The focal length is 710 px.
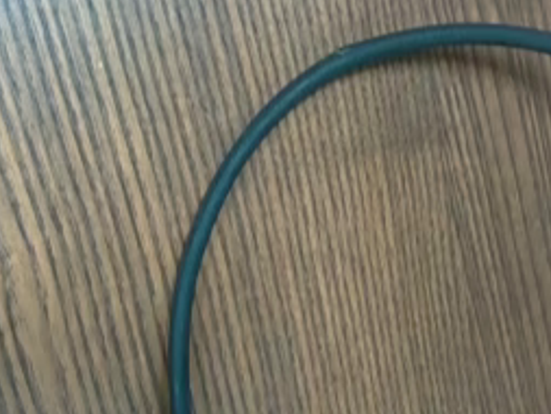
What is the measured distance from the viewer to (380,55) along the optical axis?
0.15 metres

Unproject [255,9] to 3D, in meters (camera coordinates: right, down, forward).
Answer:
(-0.004, -0.037, 0.140)

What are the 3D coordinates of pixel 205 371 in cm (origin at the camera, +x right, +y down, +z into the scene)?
(-1.4, 3.4, 14.2)

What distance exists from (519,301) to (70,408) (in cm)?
10.5

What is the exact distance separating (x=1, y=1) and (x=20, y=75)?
13 mm

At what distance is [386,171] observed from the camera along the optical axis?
15.4cm

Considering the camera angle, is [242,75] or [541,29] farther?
[541,29]

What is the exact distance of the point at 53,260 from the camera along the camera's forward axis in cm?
12.9

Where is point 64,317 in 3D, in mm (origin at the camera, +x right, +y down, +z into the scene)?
(-40, 21, 130)

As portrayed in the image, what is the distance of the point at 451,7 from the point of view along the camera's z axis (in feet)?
0.51

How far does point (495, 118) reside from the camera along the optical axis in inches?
6.41

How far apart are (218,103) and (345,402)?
70 mm

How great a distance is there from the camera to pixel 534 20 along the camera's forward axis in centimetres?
16.4

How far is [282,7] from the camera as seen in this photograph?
0.466 ft

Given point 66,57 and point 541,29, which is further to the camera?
point 541,29

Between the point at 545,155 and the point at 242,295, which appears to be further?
the point at 545,155

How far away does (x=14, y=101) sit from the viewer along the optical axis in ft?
0.41

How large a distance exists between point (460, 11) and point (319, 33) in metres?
0.03

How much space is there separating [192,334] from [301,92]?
0.05 m

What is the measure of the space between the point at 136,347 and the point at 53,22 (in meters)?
0.06

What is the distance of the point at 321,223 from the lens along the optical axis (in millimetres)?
149
